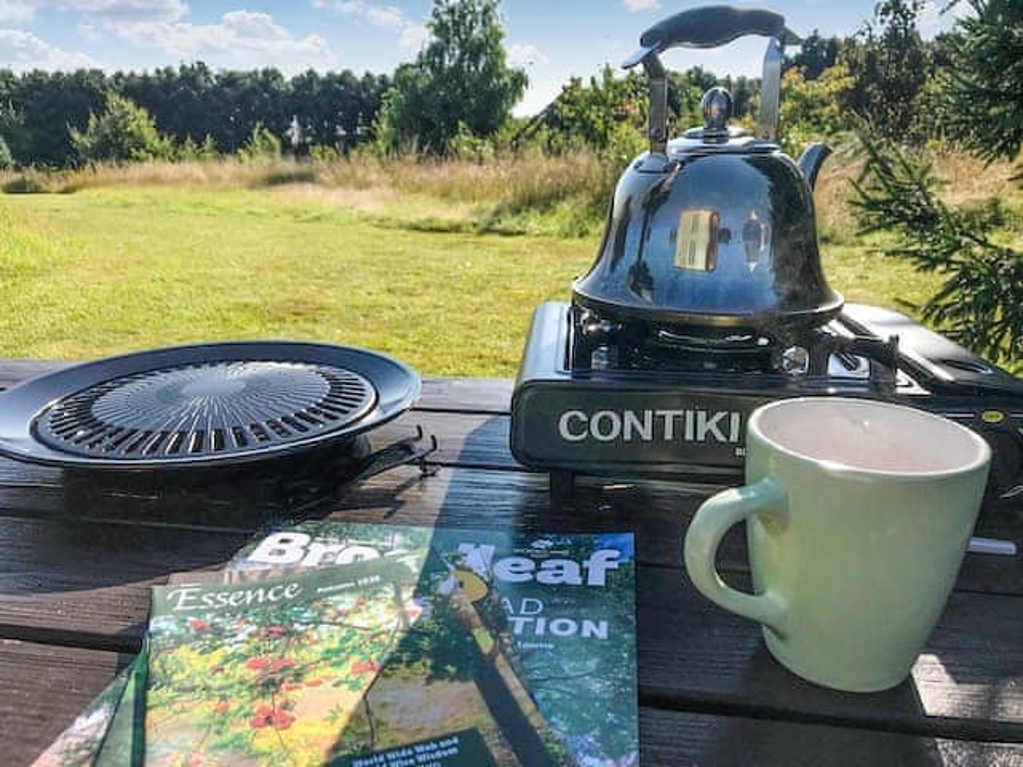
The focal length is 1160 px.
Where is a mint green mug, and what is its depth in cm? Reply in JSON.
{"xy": [844, 534], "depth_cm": 42.4}
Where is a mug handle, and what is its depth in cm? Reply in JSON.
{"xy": [710, 544], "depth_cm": 43.9}
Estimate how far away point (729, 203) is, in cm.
63.2
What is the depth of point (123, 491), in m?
0.62
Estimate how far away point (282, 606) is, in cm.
48.9
